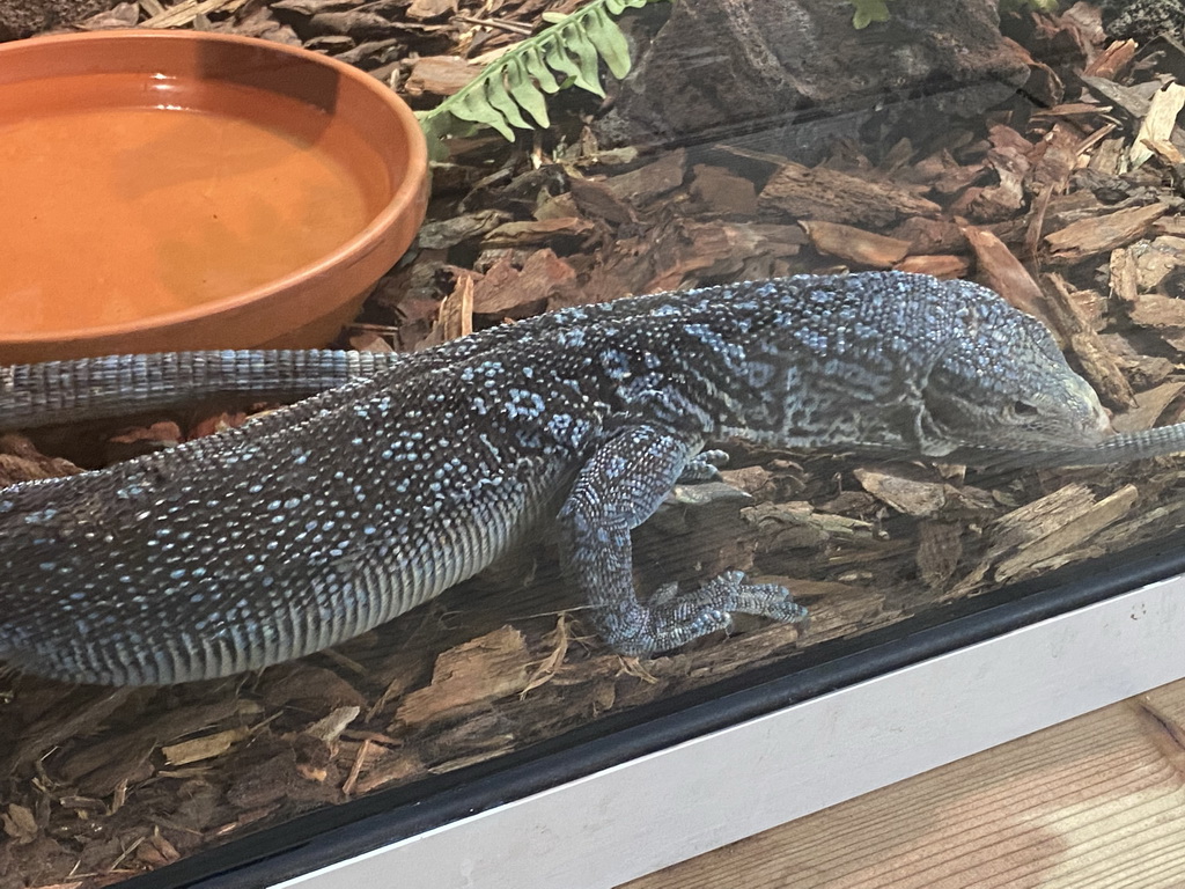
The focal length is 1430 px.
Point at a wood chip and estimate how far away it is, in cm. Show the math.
Position in the image: (840, 198)
Edge pixels: (762, 189), (940, 210)
Size in pixels = √((940 − 762)² + (210 − 189)²) = 179 px
Real size ≈ 5.0 cm
Distance from the camera = focal length × real size ÷ size in pixels = 1430 × 5.0 ÷ 179 = 39.9 cm
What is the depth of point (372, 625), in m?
0.32
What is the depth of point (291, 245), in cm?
34.1
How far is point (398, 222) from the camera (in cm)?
35.2
